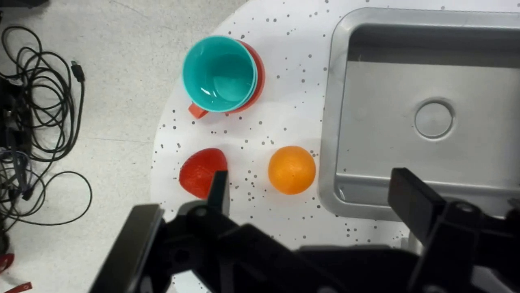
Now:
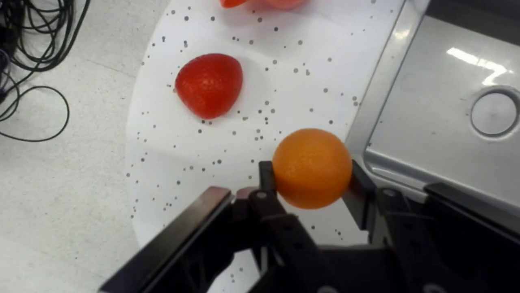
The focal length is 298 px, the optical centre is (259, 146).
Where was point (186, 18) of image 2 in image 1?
[174, 127]
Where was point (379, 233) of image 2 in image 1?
on the gripper
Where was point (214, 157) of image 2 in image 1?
hidden
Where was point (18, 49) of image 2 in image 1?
[33, 146]
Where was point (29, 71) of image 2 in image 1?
[48, 163]
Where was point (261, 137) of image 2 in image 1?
[253, 198]
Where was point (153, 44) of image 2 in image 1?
[156, 152]
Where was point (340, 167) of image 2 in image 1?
moved
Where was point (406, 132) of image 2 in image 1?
[367, 154]
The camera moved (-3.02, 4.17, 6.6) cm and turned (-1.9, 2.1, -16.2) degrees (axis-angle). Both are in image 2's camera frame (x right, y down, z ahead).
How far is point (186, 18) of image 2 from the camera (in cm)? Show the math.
Same point in image 1: (174, 127)
Lens distortion: small
With the camera's turn undone = (174, 127) rotated by (1.9, -2.1, 16.2) degrees = (172, 92)
Parallax in y = 92 - 18 = 74 px
Pixels from centre = 92 - 146 = -54 px
Depth = (focal length × move down - pixels from centre × move ahead) / parallax = (298 × 4.17 - (-54) × 6.6) / 74 = (1242.66 - (-356.4)) / 74 = 1599.06 / 74 = 21.6 cm
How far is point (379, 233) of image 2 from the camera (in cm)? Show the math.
Same point in image 1: it moves with the camera, so can't triangulate
Estimated depth ≈ 11.1 cm
